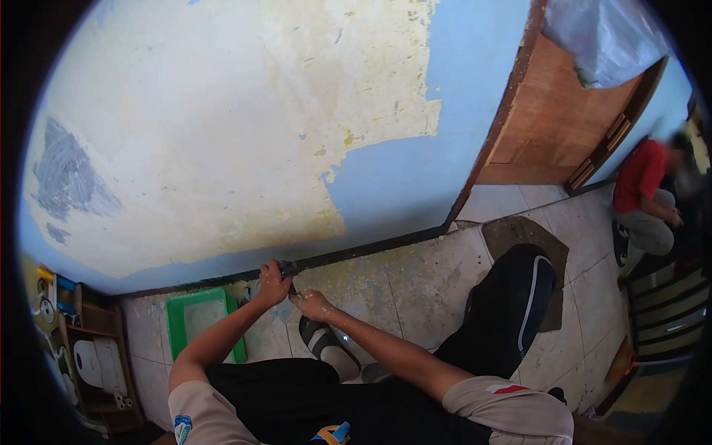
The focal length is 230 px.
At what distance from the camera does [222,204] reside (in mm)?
367

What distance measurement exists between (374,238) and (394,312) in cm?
28.0

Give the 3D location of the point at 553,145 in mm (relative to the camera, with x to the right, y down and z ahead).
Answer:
(732, -311, 643)

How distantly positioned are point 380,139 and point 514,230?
0.81 metres

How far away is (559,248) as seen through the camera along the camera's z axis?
2.614ft

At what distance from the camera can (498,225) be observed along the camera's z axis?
2.805 feet

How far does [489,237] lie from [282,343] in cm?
89.8

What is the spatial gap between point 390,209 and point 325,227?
16.5 centimetres

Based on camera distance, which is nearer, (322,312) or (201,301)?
(322,312)

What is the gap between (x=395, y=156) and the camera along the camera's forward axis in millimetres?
380

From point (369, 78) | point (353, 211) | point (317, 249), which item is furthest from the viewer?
point (317, 249)

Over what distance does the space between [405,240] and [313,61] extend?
27.81 inches

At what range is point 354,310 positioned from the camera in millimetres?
754

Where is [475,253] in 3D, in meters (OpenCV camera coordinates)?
(0.413, 0.114, 0.813)

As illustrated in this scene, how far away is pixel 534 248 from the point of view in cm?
32.9

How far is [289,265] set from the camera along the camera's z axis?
1.912 feet

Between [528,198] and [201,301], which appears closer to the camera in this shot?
[201,301]

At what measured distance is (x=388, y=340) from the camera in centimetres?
43.5

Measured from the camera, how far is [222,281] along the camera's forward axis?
0.80 metres

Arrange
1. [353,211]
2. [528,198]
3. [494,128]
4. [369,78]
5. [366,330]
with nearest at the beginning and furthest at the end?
[369,78] < [494,128] < [366,330] < [353,211] < [528,198]

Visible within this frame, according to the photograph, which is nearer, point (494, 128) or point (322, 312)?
point (494, 128)

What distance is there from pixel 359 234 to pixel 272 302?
304 mm

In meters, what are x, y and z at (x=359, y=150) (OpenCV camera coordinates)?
(-0.015, -0.115, 0.347)
